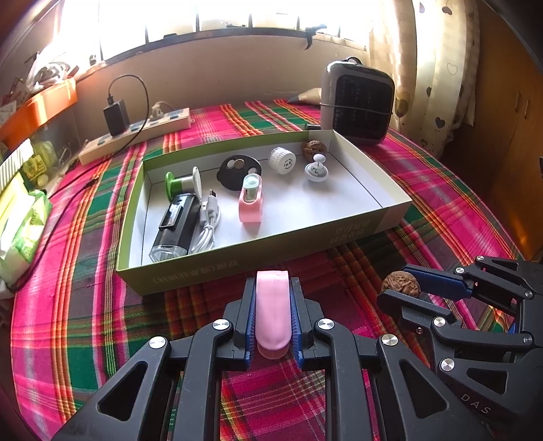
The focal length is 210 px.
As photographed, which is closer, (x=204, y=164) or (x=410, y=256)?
(x=410, y=256)

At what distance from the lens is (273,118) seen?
0.368 m

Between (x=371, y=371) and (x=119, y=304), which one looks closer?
(x=371, y=371)

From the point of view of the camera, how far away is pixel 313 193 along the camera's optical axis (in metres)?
0.209

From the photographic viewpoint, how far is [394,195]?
176 millimetres

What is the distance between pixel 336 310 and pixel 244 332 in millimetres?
81

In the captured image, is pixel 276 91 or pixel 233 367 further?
pixel 276 91

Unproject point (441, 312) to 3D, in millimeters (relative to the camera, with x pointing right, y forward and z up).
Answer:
(92, 79, -44)

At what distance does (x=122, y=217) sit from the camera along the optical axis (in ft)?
0.598

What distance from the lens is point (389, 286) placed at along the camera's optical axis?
0.121 metres

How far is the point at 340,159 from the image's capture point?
248 mm

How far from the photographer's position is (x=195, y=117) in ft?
1.272

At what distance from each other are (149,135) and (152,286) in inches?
12.73

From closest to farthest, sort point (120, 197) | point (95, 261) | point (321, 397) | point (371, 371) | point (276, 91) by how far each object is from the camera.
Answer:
point (371, 371) < point (321, 397) < point (95, 261) < point (120, 197) < point (276, 91)

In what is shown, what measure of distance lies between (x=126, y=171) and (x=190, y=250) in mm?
203

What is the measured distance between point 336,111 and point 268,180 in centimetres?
15.8

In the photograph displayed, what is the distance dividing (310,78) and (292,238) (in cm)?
60.0

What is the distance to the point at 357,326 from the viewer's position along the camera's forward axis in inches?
4.83

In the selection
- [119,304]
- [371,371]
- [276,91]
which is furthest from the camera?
[276,91]

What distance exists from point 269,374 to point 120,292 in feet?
0.420

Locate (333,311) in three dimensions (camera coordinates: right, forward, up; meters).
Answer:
(0.042, 0.131, -0.055)

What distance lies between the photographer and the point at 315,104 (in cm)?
44.0

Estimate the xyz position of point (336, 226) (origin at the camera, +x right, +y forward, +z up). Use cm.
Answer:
(4.5, 14.0, 0.3)
